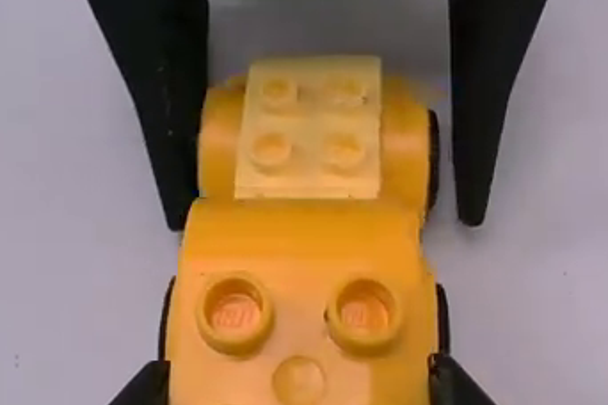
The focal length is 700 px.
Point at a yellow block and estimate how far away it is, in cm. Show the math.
Position in the image: (301, 338)
Endpoints: (171, 379), (427, 379)
Size in the image = 427 - 171 = 256 px
Real size ~ 3.2 cm
Depth = focal length * real size / size in the image = 700 * 3.2 / 256 = 8.8 cm
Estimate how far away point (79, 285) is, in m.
0.181
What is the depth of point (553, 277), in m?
0.176
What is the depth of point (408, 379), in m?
0.086
